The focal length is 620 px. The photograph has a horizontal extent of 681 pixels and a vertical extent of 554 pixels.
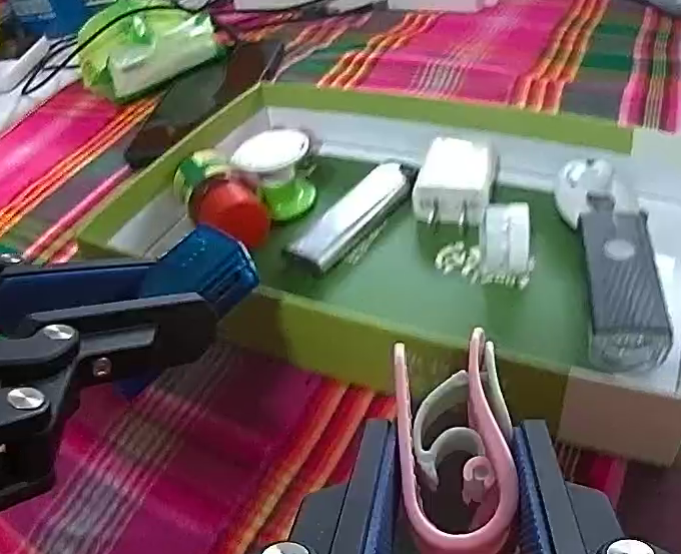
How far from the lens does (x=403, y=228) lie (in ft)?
0.874

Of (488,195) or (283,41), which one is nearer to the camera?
(488,195)

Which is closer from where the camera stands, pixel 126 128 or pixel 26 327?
pixel 26 327

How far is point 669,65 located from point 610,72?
1.95 inches

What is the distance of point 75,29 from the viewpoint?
2.158ft

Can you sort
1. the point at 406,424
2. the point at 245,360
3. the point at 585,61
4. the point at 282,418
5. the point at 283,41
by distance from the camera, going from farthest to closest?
the point at 283,41 > the point at 585,61 > the point at 245,360 > the point at 282,418 > the point at 406,424

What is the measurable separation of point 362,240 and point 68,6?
59.4 cm

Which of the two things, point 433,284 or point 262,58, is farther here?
point 262,58

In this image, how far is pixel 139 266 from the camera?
172mm

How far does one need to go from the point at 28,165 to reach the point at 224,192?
0.749 feet

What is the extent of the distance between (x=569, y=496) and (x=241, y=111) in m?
0.279

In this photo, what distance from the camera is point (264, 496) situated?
0.602 feet

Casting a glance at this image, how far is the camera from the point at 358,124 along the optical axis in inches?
12.41

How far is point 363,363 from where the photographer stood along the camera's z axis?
7.69 inches

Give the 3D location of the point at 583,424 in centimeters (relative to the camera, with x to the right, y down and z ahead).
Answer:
(6.9, 4.3, 16.5)

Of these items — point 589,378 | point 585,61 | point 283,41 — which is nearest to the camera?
point 589,378

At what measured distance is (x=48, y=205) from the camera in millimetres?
347

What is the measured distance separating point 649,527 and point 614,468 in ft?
0.074

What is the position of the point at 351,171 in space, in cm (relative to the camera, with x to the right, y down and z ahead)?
(0.5, -5.3, 30.8)

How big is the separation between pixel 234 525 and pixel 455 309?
0.365 feet

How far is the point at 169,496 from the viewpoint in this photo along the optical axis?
0.617 feet

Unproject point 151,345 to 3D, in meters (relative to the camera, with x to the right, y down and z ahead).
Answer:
(-0.045, 0.016, 0.140)

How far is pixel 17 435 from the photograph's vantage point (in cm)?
9.2
